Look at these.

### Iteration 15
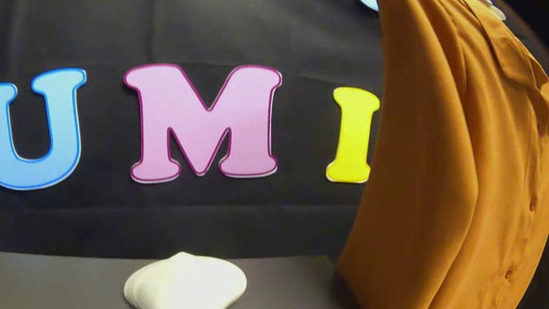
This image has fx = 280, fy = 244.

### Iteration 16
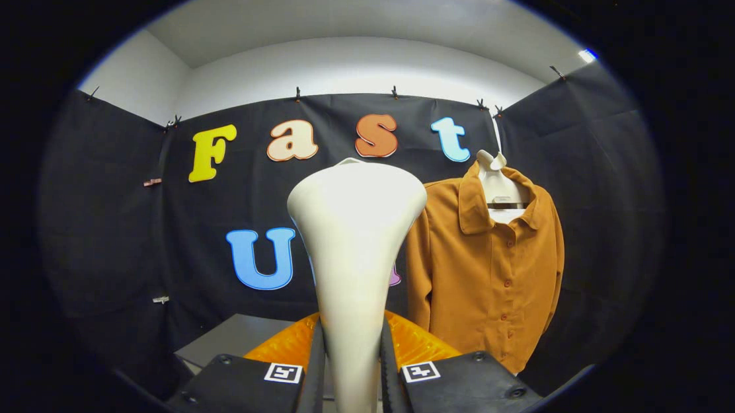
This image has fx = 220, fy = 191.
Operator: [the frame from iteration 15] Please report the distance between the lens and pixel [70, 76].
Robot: Approx. 50.0cm
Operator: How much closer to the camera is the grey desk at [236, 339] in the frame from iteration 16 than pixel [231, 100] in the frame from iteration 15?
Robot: 28.9cm
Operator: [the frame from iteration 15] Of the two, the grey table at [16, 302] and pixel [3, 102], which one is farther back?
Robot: Pixel [3, 102]
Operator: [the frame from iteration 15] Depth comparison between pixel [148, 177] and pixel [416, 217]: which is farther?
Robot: Pixel [148, 177]
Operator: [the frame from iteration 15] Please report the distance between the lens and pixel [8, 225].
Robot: Approx. 47.2cm
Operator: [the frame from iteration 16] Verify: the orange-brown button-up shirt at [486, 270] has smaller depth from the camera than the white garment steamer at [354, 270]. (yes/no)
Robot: No
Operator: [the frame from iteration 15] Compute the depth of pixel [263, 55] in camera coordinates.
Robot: Approx. 67.3cm
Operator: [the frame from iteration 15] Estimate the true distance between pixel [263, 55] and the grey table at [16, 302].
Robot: Approx. 72.3cm
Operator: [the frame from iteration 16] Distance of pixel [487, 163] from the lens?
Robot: Approx. 42.5cm
